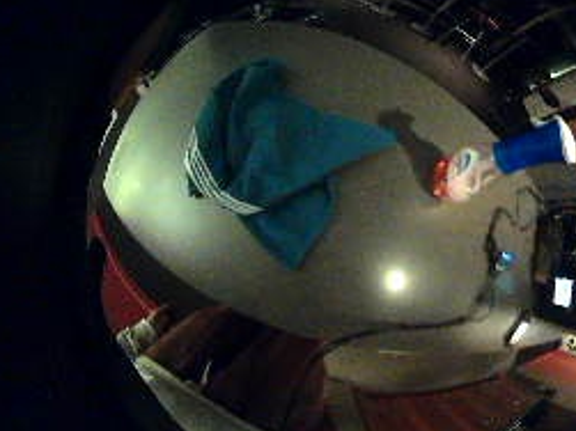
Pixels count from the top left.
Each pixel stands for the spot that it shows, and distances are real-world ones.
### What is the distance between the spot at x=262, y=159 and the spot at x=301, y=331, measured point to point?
approx. 0.282 m

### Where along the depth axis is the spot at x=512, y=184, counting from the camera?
approx. 0.233 m

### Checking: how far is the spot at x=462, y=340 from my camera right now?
approx. 0.231 m

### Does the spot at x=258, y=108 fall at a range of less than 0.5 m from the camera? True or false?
true

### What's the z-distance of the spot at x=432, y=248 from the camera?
approx. 0.265 m

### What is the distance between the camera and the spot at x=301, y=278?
approx. 0.293 m

